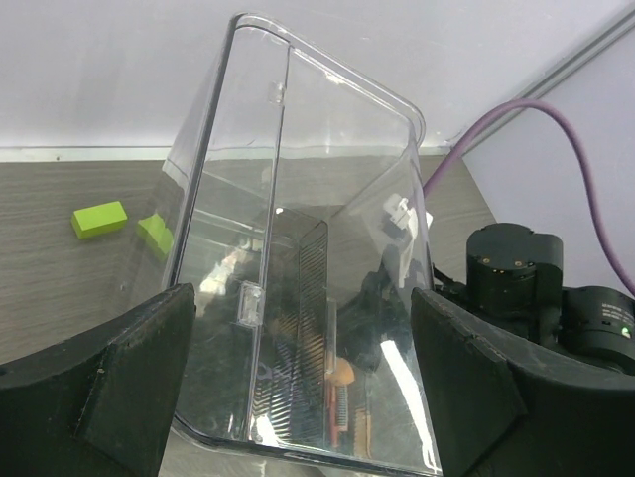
camera-to-surface at (199, 213) distance	7 inches.
camera-to-surface at (92, 285) distance	18 inches.
camera-to-surface at (67, 24) distance	15 inches.
camera-to-surface at (382, 382) distance	9 inches.
camera-to-surface at (457, 102) distance	33 inches.
camera-to-surface at (607, 281) distance	33 inches.
the surface at (25, 319) observed depth	16 inches.
line length the surface at (607, 281) to the surface at (382, 382)	32 inches.
